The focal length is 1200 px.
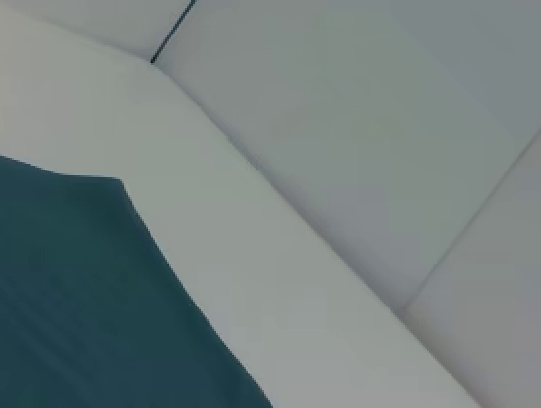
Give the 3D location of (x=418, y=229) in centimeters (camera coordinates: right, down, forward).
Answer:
(12.6, 2.2, 103.2)

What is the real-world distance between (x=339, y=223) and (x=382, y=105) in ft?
0.370

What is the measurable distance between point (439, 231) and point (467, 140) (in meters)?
0.080

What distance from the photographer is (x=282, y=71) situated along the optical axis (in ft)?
3.735

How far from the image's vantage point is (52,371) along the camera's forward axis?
576 millimetres

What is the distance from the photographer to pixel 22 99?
88.6 cm

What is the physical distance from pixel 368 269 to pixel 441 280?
0.071 meters

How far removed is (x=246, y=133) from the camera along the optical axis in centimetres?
115.1

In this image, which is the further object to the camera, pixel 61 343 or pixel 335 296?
pixel 335 296

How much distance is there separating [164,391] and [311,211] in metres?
0.484

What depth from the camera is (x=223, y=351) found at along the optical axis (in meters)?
0.708

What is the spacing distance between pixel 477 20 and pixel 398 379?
32.7 centimetres

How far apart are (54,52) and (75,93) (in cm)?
7.9

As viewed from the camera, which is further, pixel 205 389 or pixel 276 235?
pixel 276 235

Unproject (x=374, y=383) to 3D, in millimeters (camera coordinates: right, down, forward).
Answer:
(73, 124, 850)

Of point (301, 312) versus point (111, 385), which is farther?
point (301, 312)

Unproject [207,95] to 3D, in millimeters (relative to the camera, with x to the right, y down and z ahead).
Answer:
(-63, -108, 1185)

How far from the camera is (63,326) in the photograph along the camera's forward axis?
2.035 feet

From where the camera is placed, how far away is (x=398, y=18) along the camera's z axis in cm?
107.1

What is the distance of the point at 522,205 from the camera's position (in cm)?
97.8

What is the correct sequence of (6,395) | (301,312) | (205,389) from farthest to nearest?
(301,312) > (205,389) > (6,395)

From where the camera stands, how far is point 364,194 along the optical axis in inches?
42.04

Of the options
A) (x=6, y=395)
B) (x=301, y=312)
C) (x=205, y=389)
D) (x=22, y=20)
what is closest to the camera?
(x=6, y=395)
